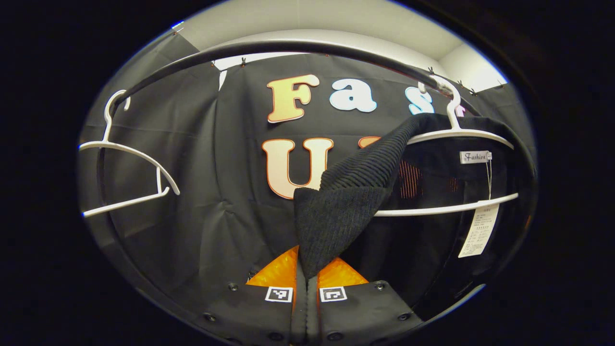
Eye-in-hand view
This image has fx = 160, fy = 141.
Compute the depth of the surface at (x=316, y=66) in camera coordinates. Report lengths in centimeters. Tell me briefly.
About 70.2 cm.
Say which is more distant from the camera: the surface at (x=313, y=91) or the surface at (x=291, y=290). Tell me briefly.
The more distant is the surface at (x=313, y=91).
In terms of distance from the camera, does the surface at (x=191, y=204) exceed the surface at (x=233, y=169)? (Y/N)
N.
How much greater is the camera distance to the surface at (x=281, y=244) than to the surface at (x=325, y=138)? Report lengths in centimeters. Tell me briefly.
Just about 12.4 cm.
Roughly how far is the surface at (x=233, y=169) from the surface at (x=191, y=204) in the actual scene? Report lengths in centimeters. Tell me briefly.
Best guess: 33.1 cm.
